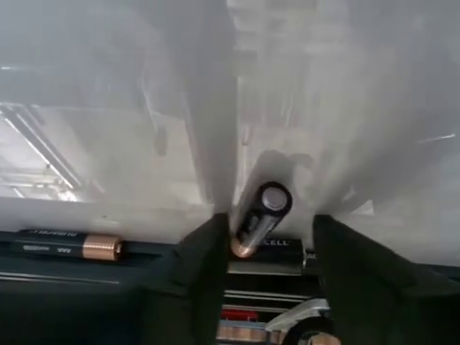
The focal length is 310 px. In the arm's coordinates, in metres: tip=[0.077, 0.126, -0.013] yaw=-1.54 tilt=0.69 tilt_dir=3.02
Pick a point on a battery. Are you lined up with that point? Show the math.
Battery: at (261, 219)
Where the gripper would land if it went straight down: (273, 229)
Gap right in the picture ≈ -0.004 m
Gap up in the picture ≈ 0.026 m
Picture right, in the arm's axes = (cos(yaw), sin(yaw)) = (cos(-1.54), sin(-1.54)) = (0.031, -1.000)
Picture up, in the arm's axes = (-sin(yaw), cos(yaw)) = (1.000, 0.031)
Move = gap right · picture right + gap up · picture up = -0.004 · (0.031, -1.000) + 0.026 · (1.000, 0.031) = (0.026, 0.005) m
Target = tip + move = (0.077, 0.126) + (0.026, 0.005) = (0.103, 0.131) m
Length of the move = √(0.026² + 0.005²) = 0.026 m
Lined up (within 0.02 m)? 0.026 ≥ 0.02, so no
